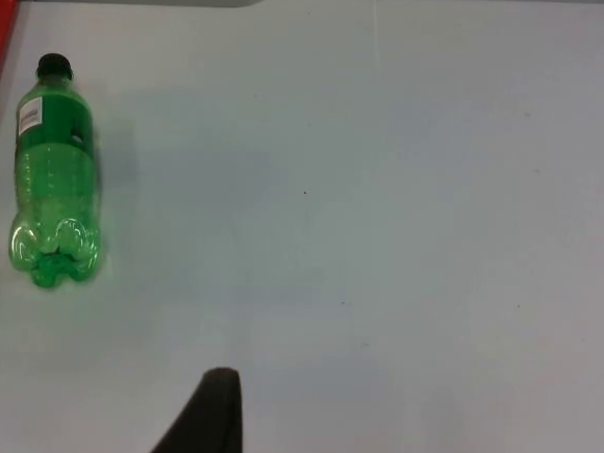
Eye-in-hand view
What's the minimum gripper opening that fits around the bottle at (54, 236)?
A) 287 millimeters B) 59 millimeters C) 131 millimeters
B
How far is the bottle at (54, 236) from where the picture was taken?
A) 438 millimeters B) 240 millimeters C) 132 millimeters D) 798 millimeters
A
